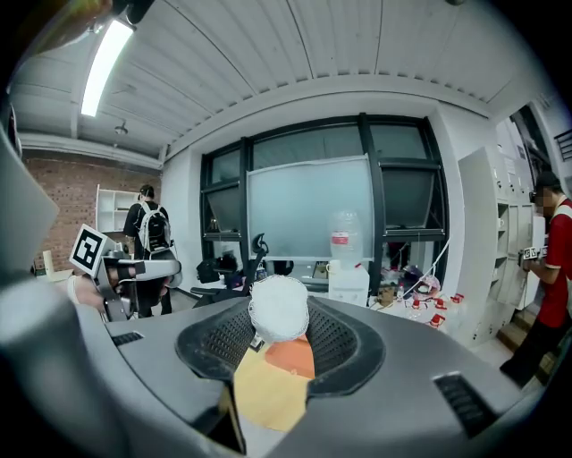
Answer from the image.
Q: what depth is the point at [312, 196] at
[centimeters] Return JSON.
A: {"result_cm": 159.1}
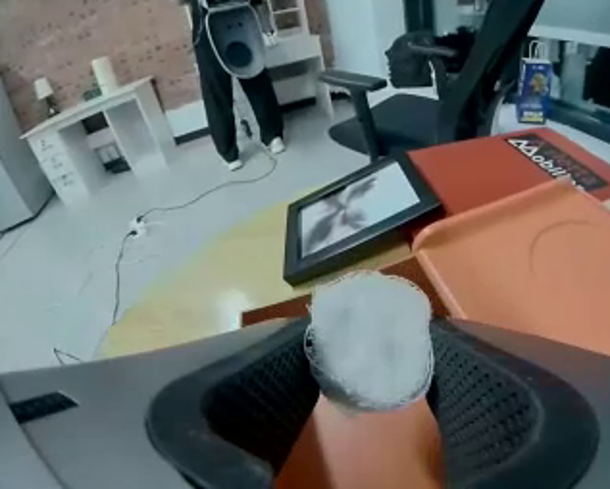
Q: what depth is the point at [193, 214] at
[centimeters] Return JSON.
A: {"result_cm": 178.4}
